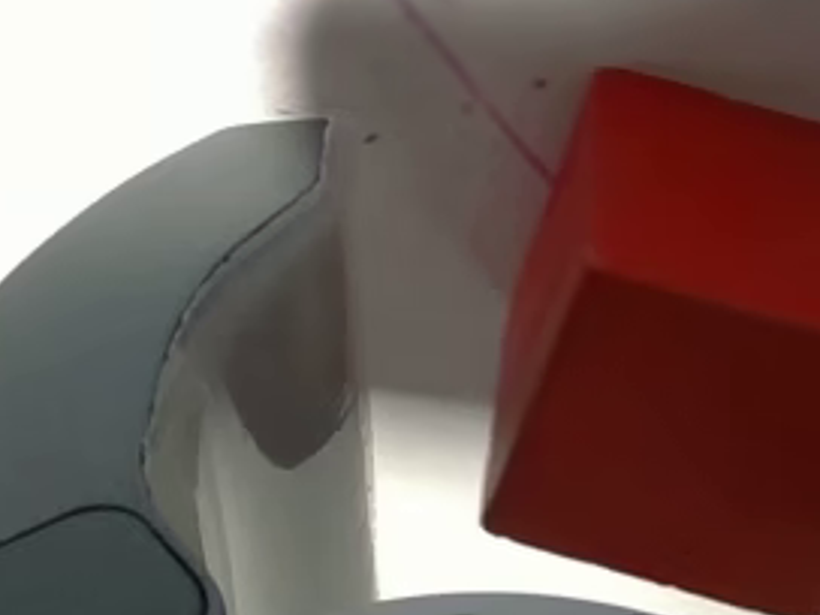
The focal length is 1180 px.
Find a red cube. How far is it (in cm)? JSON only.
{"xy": [755, 360], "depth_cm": 11.1}
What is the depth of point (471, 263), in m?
0.16
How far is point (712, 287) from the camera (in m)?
0.11
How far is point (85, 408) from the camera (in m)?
0.08
